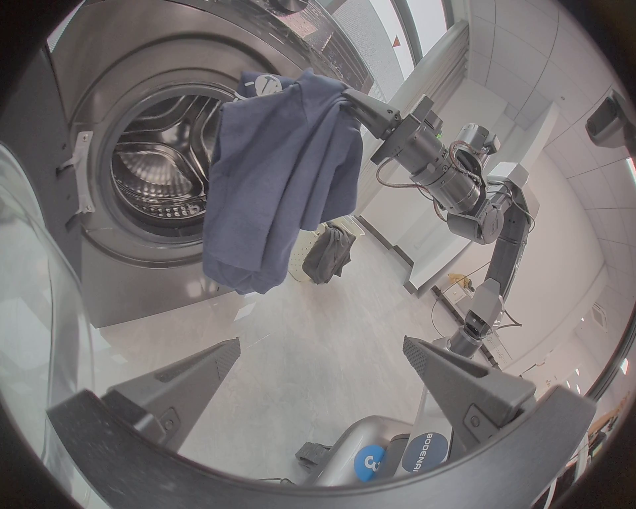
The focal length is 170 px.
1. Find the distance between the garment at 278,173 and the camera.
6.9 in
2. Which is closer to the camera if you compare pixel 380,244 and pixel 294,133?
pixel 294,133
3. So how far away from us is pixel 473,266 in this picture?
73.3 in
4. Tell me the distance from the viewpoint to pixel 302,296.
33.8 in
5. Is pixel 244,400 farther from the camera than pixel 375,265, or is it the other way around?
pixel 375,265
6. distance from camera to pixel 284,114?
5.9 in
